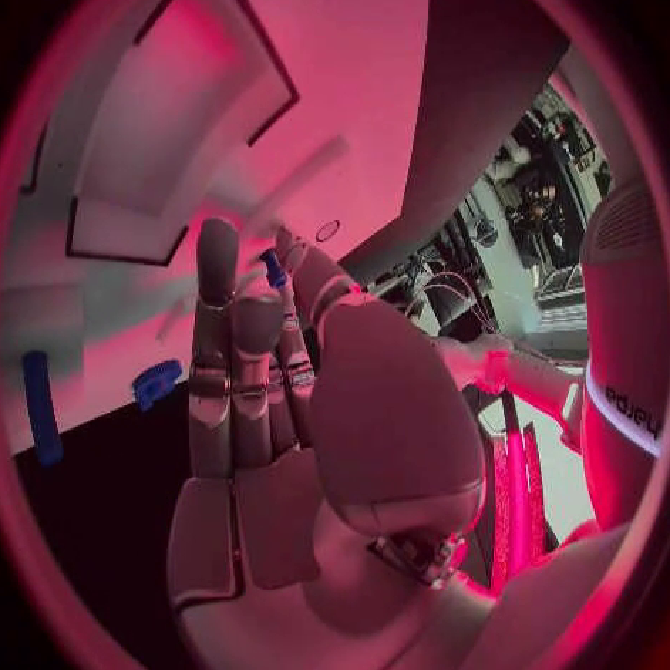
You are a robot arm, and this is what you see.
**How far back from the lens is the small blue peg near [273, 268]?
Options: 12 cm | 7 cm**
12 cm

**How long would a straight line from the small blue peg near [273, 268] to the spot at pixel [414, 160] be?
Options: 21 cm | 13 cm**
13 cm

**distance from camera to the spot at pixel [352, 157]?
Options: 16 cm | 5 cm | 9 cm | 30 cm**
9 cm

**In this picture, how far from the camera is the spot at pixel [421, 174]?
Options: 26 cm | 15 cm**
15 cm

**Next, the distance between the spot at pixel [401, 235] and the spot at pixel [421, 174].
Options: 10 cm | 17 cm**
17 cm

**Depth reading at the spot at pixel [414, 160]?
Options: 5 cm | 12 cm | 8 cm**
12 cm

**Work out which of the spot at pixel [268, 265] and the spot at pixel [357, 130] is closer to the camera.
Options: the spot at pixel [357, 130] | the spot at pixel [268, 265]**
the spot at pixel [357, 130]

